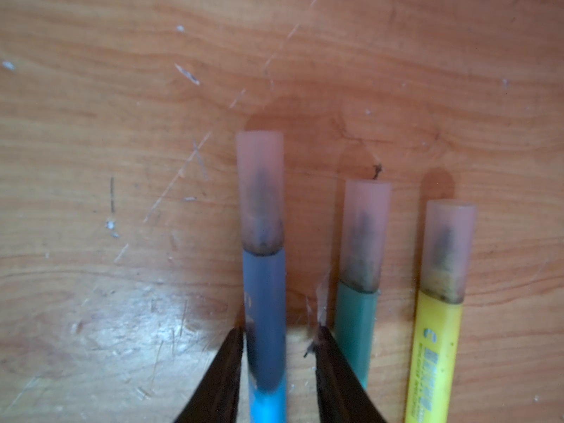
Query: To bring the yellow pen at column 432, row 348 to the middle of the view, should the viewport pan right or left?
Result: Right.
Query: If the blue pen at column 265, row 311 and the green pen at column 355, row 321 are sorted by x with reverse=False, which ends up last, the green pen at column 355, row 321 or the blue pen at column 265, row 311?
Result: The green pen.
Query: If the blue pen at column 265, row 311 started tipping sideways toward the green pen at column 355, row 321, which side of the blue pen at column 265, row 311, right or left as the camera sees it, would need a brace?
Result: Right.
Query: Drag the yellow pen at column 432, row 348 horizontally toward the nearest side edge of the frame. Which of its sides is at the front, left or right?
Result: Right.
